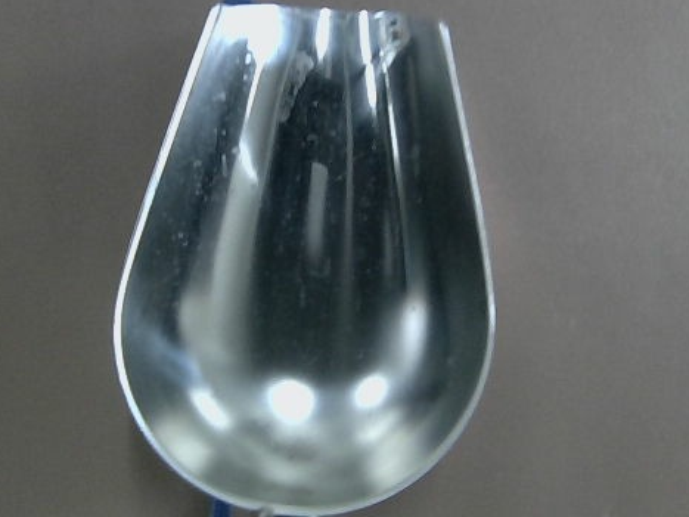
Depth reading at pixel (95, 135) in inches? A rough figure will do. Approximately 9 in.
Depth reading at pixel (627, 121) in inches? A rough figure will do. Approximately 9 in.
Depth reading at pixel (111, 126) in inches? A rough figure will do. Approximately 9 in.
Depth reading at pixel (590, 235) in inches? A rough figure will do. Approximately 9 in.
